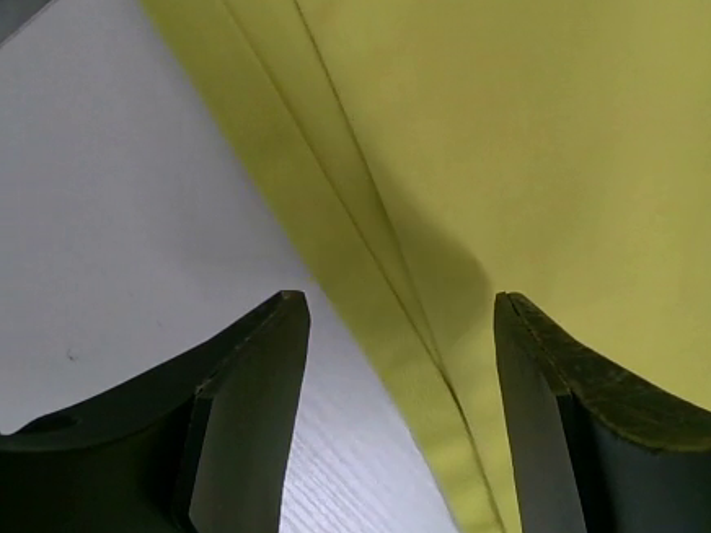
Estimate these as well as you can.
farther from camera (the spot at pixel (636, 357) vs the spot at pixel (530, 69)) = spot at pixel (636, 357)
the spot at pixel (390, 92) distance from the trousers @ (630, 79) (centimeters) = 5.7
distance camera to the spot at pixel (390, 92) (centimeters) = 14.1
the spot at pixel (150, 22) distance from lens (centimeters) = 14.4
the trousers @ (630, 79) depth from viewpoint (centimeters) = 14.2
the spot at pixel (253, 320) camera depth (centimeters) = 12.4
the spot at pixel (137, 225) depth from viewpoint (centimeters) = 15.9
the spot at pixel (671, 162) distance to camera (centimeters) = 14.8
